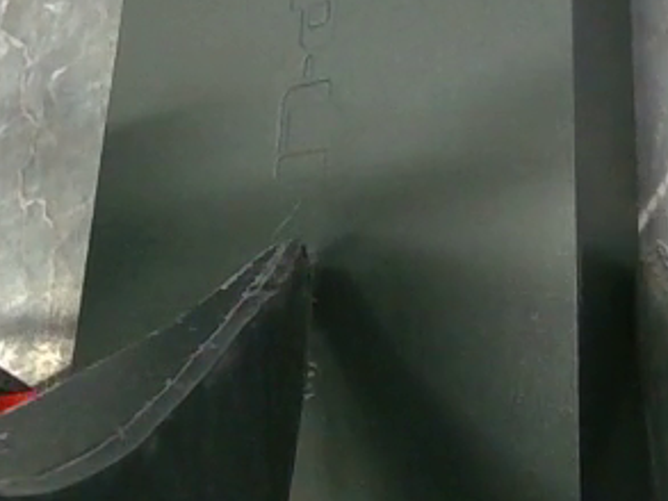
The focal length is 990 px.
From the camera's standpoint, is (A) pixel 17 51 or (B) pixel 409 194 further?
(A) pixel 17 51

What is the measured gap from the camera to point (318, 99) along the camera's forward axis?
0.164 metres

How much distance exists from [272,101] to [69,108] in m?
0.095

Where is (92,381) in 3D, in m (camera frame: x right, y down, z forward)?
(-0.022, 0.012, 0.098)

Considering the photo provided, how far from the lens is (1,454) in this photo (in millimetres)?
78

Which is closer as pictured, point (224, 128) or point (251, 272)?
point (251, 272)

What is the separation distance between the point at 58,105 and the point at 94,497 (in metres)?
0.194

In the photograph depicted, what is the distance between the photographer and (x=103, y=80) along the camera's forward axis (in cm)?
24.3

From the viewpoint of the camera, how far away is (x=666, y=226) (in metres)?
0.150

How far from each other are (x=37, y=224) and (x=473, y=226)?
13.6cm

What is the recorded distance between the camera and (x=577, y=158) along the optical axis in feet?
0.443

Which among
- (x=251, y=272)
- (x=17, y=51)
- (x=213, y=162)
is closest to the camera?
(x=251, y=272)

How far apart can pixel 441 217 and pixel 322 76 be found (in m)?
0.036

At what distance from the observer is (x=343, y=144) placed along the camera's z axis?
0.521 ft

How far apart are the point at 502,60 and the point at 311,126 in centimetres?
3.6

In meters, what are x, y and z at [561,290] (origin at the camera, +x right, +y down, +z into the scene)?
(0.031, 0.005, 0.131)

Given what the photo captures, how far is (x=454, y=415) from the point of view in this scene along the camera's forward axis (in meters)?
0.137

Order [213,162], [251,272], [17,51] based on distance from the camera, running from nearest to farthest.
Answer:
[251,272], [213,162], [17,51]

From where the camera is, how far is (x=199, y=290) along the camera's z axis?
0.561ft

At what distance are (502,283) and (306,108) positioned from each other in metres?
0.049

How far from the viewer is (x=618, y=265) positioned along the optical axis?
0.467ft

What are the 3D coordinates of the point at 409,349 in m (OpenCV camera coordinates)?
(0.011, 0.014, 0.144)

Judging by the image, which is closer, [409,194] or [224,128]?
[409,194]
